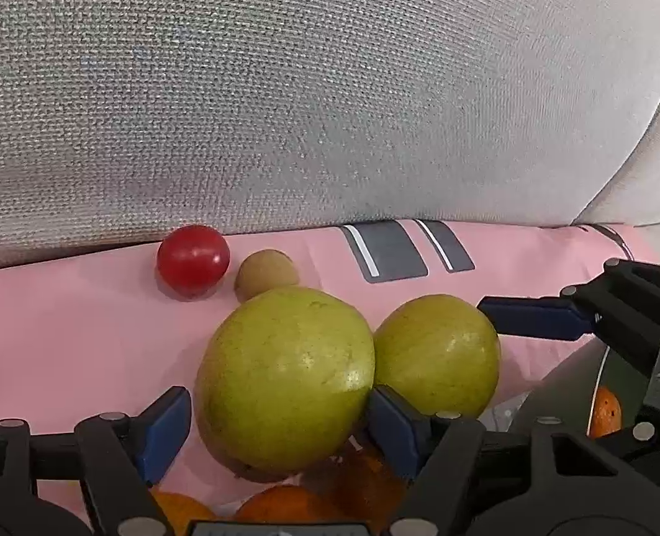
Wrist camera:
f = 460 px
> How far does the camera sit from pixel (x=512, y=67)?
Its depth is about 222 mm.
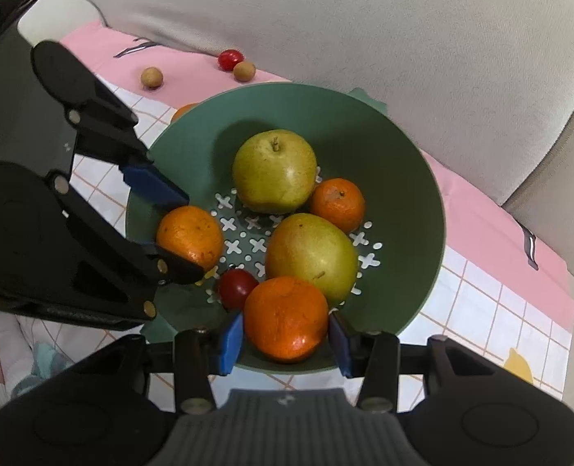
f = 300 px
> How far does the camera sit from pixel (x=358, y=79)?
Its depth is about 307 mm.
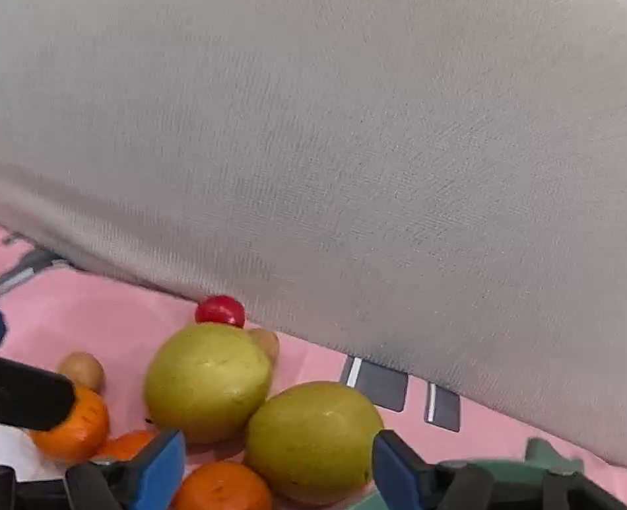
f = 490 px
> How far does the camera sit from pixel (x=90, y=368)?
Its depth is about 245 mm.
